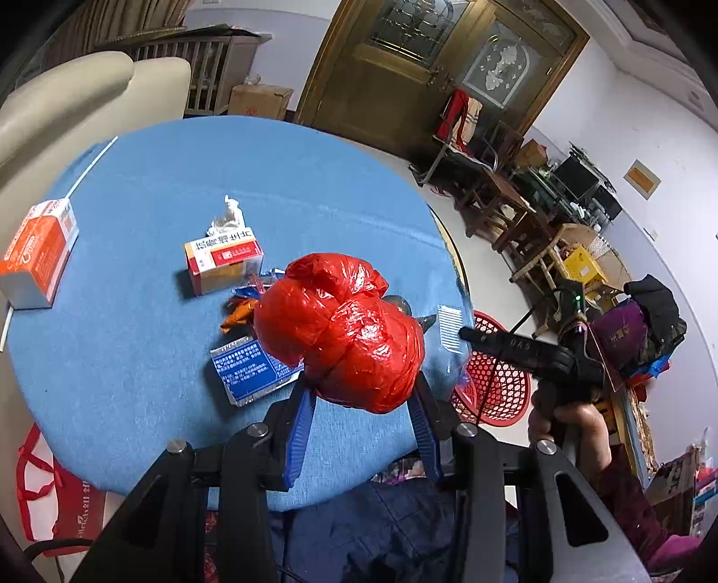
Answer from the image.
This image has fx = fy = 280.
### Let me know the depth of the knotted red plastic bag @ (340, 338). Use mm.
I'd estimate 87 millimetres.

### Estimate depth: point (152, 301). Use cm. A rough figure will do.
Its depth is about 24 centimetres.

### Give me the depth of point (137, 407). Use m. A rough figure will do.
Around 0.18 metres.

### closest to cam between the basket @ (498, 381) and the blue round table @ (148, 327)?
The blue round table, by the look of it.

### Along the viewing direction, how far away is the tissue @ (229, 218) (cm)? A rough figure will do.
30 centimetres or so.

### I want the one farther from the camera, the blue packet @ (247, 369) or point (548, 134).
Point (548, 134) is further.

